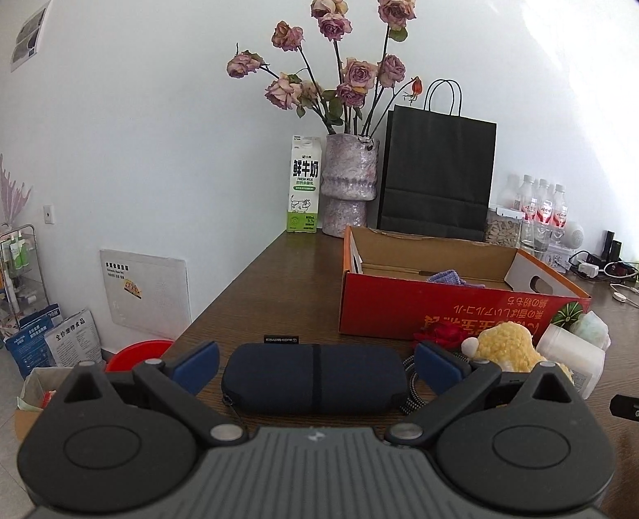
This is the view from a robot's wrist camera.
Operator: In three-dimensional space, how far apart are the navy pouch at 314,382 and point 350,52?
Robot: 80.4 centimetres
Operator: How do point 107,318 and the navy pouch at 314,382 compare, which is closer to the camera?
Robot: the navy pouch at 314,382
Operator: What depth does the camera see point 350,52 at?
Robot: 68.3 centimetres
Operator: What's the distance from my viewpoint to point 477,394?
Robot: 7.2 centimetres
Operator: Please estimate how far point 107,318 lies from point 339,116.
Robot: 120.0 centimetres
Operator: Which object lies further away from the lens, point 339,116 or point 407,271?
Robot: point 339,116
